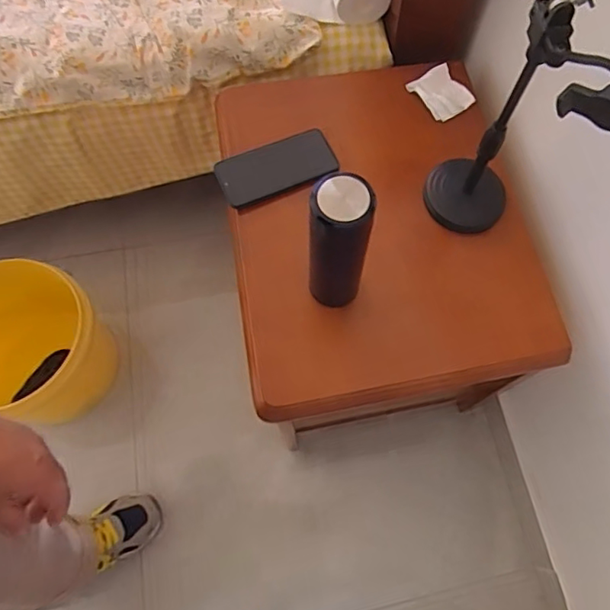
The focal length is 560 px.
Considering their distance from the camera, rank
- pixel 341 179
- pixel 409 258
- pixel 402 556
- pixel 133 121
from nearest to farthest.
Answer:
pixel 341 179 → pixel 409 258 → pixel 133 121 → pixel 402 556

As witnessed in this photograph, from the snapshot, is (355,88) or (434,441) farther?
(434,441)

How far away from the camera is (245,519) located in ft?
3.658

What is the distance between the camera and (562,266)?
39.66 inches

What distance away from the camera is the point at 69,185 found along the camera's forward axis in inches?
39.93

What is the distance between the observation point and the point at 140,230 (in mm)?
1223

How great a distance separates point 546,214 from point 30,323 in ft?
3.326

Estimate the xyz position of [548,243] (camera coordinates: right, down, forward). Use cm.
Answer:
(45.0, -11.4, 99.0)

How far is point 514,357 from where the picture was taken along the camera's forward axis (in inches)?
26.15

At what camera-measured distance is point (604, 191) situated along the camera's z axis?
0.901 metres

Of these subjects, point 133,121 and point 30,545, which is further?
point 133,121

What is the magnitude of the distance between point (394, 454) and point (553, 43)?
0.874 meters

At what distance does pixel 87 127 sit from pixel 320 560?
33.90 inches

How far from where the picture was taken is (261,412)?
0.675 m

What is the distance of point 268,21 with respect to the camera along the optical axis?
0.783 m

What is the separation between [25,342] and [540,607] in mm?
1086

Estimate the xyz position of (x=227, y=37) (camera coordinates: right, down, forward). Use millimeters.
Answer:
(-114, -395, 787)

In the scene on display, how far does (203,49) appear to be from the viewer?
2.590 ft

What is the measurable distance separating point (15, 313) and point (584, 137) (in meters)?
1.092

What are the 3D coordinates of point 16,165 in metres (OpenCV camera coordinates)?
(-0.477, -0.235, 0.936)

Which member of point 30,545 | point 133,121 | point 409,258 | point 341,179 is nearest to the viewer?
point 341,179

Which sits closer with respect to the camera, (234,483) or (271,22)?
(271,22)

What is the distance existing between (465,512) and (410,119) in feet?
2.402
